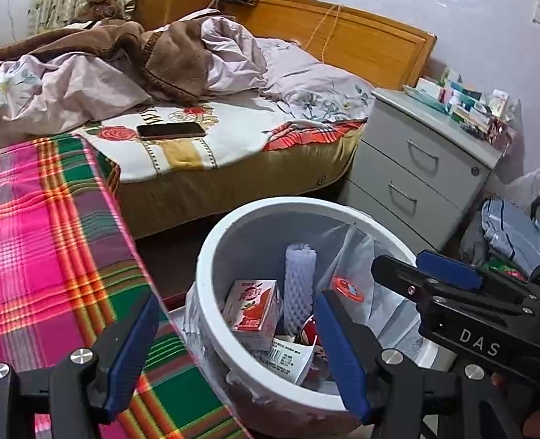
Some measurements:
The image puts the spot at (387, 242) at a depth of 33 cm.
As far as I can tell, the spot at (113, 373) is 7 cm from the camera.
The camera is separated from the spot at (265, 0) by 144 cm.
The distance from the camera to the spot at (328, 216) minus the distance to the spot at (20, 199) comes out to 11 cm.
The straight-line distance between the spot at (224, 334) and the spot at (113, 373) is 14 cm.
